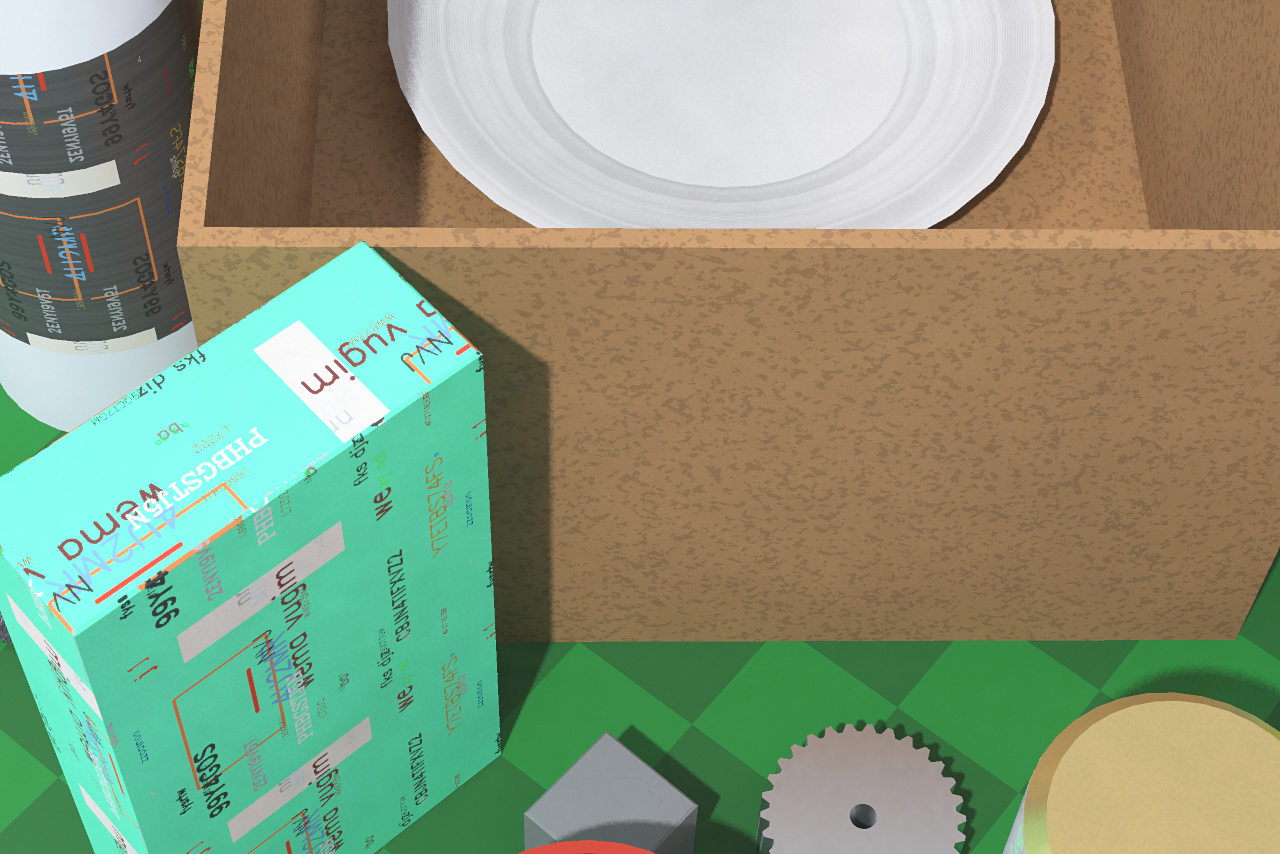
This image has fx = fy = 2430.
farther from camera: pixel (x=962, y=177) or pixel (x=861, y=299)? Answer: Pixel (x=962, y=177).
farther from camera: pixel (x=123, y=741) or pixel (x=1020, y=792)? Answer: Pixel (x=1020, y=792).
farther from camera: pixel (x=143, y=689) or pixel (x=936, y=525)? Answer: Pixel (x=936, y=525).
Tell me how far into the scene pixel (x=422, y=754) sits, measured from the camera. [metres] Answer: 0.590 metres.
What is the true 3D distance from pixel (x=123, y=741) to pixel (x=962, y=177), in metres? Answer: 0.333 metres.
What's the 3D distance pixel (x=422, y=754) to pixel (x=143, y=689), in metres? Answer: 0.129 metres.
how far apart pixel (x=1020, y=792) and pixel (x=861, y=299)
[metres] Answer: 0.167 metres.
